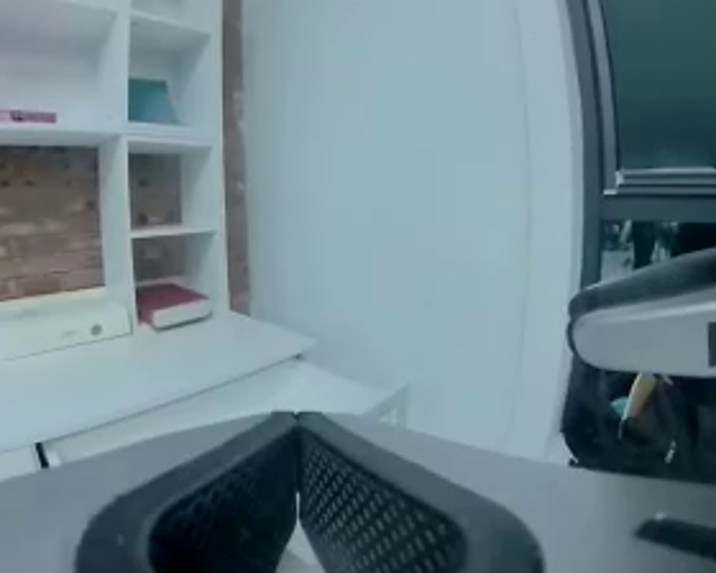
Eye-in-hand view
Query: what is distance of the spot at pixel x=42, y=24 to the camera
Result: 64.9 centimetres
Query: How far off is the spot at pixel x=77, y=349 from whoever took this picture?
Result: 74.3 centimetres
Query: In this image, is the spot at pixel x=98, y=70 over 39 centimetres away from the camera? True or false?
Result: true
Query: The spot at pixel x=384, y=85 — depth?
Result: 101.4 centimetres
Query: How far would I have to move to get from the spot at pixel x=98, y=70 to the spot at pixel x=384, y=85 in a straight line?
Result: 83.4 centimetres
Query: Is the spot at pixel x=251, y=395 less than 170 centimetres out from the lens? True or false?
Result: true
